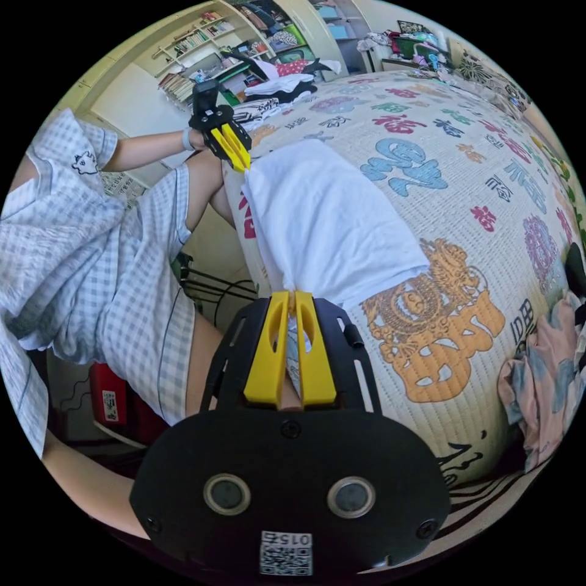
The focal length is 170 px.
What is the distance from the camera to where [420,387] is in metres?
0.12

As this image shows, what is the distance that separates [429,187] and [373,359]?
22.1 centimetres

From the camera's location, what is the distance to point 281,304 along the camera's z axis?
10.7 centimetres

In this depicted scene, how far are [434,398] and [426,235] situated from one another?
0.549ft

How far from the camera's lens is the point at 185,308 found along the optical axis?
236 mm

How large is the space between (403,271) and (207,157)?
1.809 feet

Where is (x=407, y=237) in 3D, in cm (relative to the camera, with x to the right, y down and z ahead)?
(11.8, -6.3, 15.0)

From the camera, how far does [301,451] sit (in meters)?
0.04

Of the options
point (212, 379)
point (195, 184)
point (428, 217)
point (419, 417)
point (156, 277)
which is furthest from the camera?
point (195, 184)

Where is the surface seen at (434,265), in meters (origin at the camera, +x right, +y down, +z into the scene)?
(0.142, -0.033, 0.138)

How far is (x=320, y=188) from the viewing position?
0.610 ft

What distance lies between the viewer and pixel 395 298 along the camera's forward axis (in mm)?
151

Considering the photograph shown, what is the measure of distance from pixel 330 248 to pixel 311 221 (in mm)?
39

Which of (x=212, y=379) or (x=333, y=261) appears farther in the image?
(x=333, y=261)

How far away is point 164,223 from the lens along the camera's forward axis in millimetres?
284

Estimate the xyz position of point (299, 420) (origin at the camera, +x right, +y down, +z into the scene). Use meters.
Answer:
(0.002, 0.039, 0.047)

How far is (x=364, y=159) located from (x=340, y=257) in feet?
0.59

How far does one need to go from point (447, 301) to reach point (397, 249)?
0.236 feet

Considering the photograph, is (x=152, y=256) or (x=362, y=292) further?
(x=152, y=256)

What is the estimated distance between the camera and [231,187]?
328 millimetres

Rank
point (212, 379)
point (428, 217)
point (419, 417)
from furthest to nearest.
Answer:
point (428, 217) → point (419, 417) → point (212, 379)

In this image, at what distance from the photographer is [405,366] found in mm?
132
